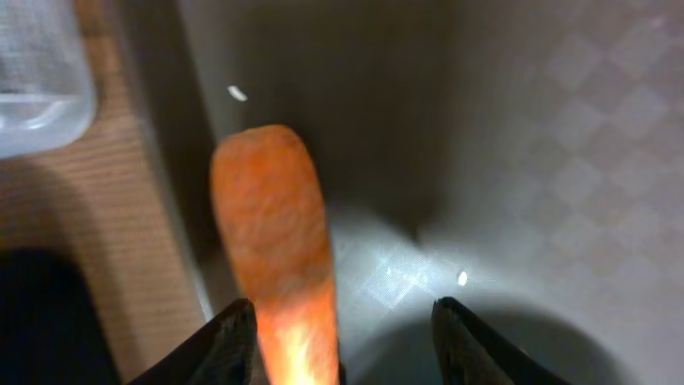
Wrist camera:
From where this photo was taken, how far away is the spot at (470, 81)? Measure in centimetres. Roughly 10.3 centimetres.
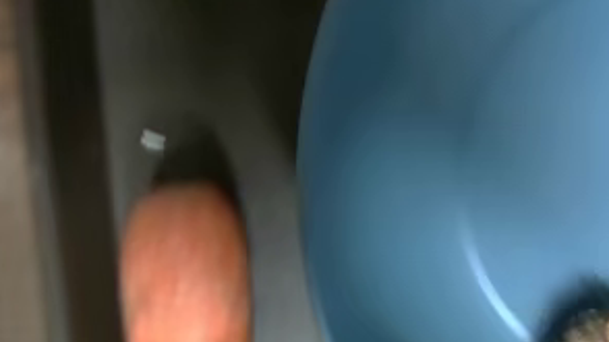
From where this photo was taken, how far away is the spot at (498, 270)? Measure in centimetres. Roughly 17.7 centimetres.
